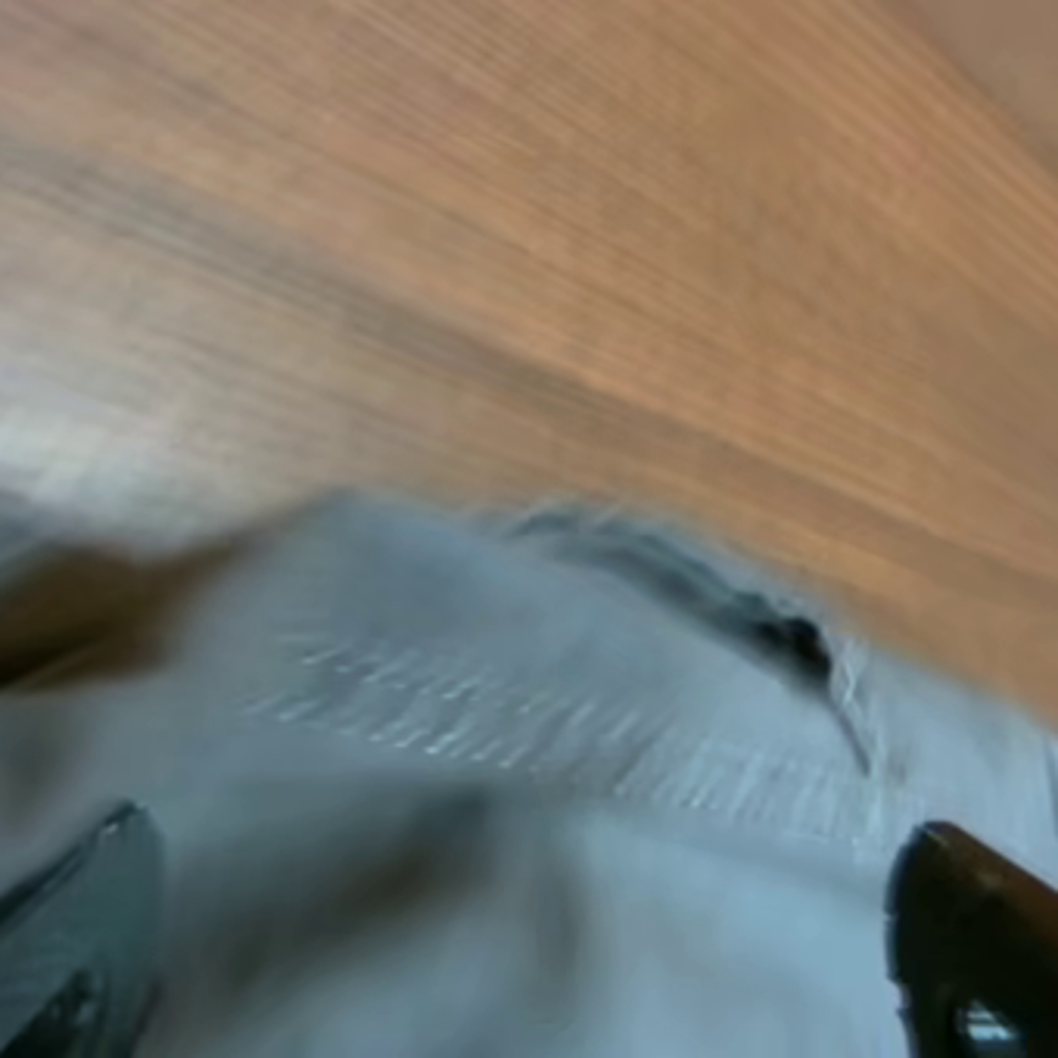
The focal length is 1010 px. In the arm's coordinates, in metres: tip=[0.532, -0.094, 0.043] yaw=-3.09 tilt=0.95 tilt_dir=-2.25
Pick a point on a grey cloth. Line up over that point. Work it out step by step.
Grey cloth: at (561, 751)
Spot straight below the gripper: (251, 812)
Gap right in the picture: about 0.054 m
Gap up in the picture: about 0.007 m
Picture right, in the arm's axes = (cos(yaw), sin(yaw)) = (cos(-3.09), sin(-3.09)) = (-0.999, -0.052)
Picture up, in the arm's axes = (-sin(yaw), cos(yaw)) = (0.052, -0.999)
Move = gap right * picture right + gap up * picture up = 0.054 * (-0.999, -0.052) + 0.007 * (0.052, -0.999) = (-0.054, -0.010) m
Target = tip + move = (0.532, -0.094) + (-0.054, -0.010) = (0.478, -0.104) m
Distance to move = sqrt((-0.054)^2 + (-0.010)^2) = 0.055 m
Lined up already (within 0.02 m)? 0.055 >= 0.02, so no
